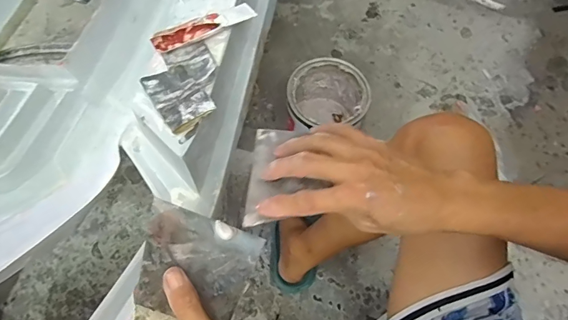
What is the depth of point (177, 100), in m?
0.561
